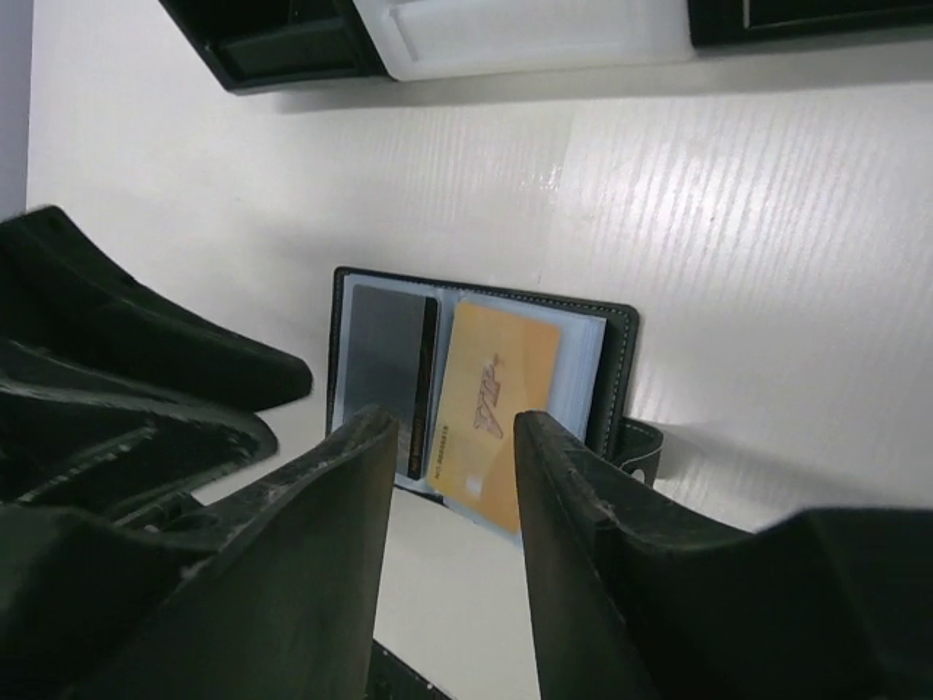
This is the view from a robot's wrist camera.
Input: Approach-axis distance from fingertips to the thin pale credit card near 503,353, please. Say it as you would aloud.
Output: seven centimetres
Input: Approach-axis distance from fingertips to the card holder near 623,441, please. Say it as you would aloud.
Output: three centimetres
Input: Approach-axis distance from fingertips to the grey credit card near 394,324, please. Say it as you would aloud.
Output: ten centimetres
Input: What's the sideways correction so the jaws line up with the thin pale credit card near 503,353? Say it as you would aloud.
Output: right by two centimetres
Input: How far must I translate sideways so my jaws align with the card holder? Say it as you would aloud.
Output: right by six centimetres
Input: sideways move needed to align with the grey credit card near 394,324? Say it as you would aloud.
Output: left by three centimetres
